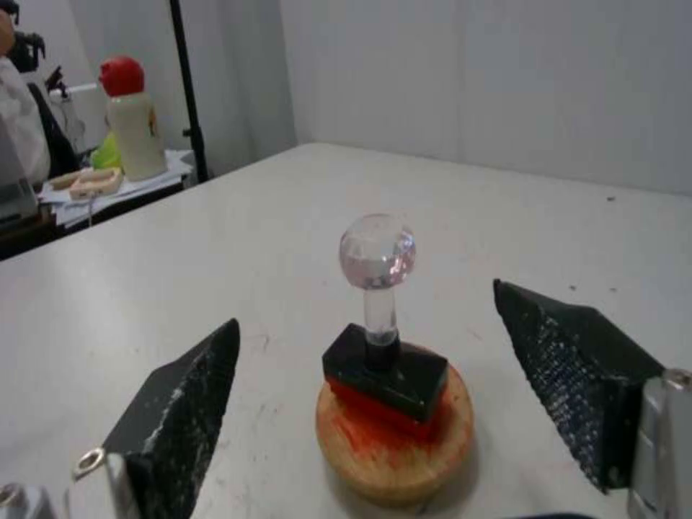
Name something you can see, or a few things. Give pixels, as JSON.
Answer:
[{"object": "stamp", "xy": [379, 354]}]

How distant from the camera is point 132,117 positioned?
2.429 feet

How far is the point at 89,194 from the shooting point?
2.315 ft
